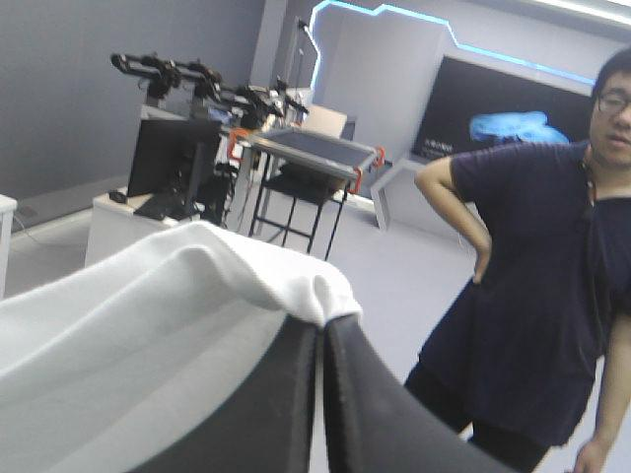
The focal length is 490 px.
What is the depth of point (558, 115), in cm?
434.3
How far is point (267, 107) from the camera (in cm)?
269.0
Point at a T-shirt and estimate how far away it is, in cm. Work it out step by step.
Position in the image: (518, 344)
Endpoints: (508, 430), (556, 145)
Apparent size = √((556 - 508)² + (430 - 145)²) = 289 px
True size ≈ 73.2 cm
Depth = focal length × true size / apparent size = 490 × 73.2 / 289 = 124.1 cm
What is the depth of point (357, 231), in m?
4.330
